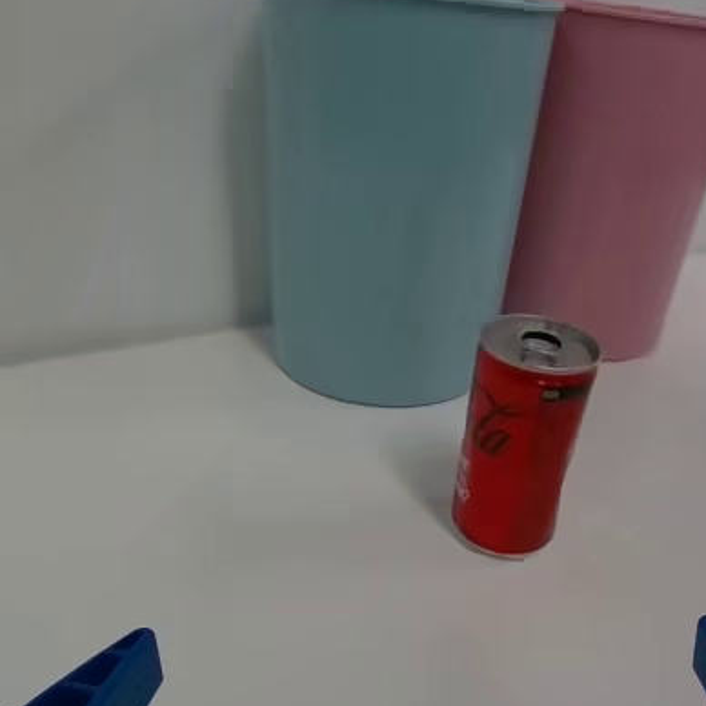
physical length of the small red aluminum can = 10.9 centimetres
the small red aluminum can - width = 4.6 centimetres
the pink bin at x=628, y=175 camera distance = 45.0 centimetres
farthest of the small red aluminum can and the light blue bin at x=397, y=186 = The light blue bin
